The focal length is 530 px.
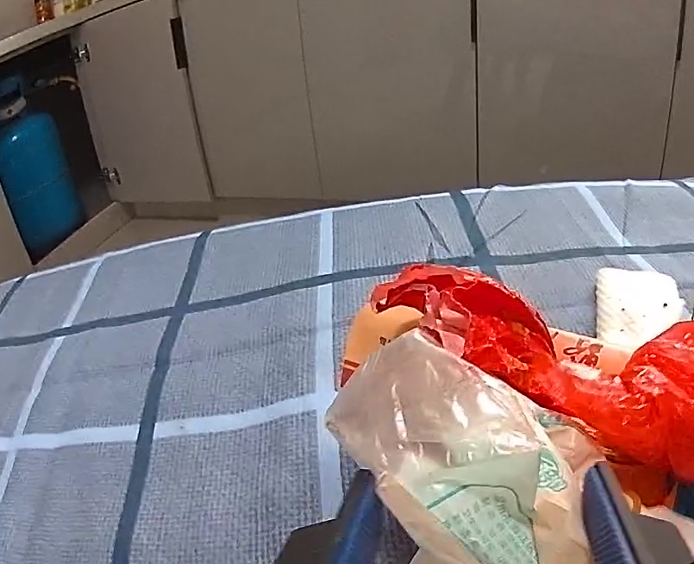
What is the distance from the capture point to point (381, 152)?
1.310 metres

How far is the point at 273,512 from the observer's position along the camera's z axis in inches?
8.39

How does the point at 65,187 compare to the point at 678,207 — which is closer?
the point at 678,207

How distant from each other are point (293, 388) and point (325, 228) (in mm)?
168

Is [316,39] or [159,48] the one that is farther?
[159,48]

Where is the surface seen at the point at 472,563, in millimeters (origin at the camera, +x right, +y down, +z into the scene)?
(25, 61, 101)

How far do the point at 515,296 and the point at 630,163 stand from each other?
3.602 ft

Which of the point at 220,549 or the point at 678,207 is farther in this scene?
the point at 678,207

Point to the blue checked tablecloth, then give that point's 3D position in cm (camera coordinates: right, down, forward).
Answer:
(79, 436), at (-16.3, 8.3, 27.8)

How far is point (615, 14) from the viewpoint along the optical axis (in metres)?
0.888

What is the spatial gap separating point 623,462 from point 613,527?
55 mm

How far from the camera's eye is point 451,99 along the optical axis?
1156 millimetres

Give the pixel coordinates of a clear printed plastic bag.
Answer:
(467, 462)

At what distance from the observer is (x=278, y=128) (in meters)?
1.398

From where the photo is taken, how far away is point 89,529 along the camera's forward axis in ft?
0.734

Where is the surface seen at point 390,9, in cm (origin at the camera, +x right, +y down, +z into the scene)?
(6.4, -61.5, 109.5)

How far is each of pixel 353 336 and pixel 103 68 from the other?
5.511 ft

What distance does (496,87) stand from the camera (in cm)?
109.6

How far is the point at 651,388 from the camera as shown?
0.124 meters
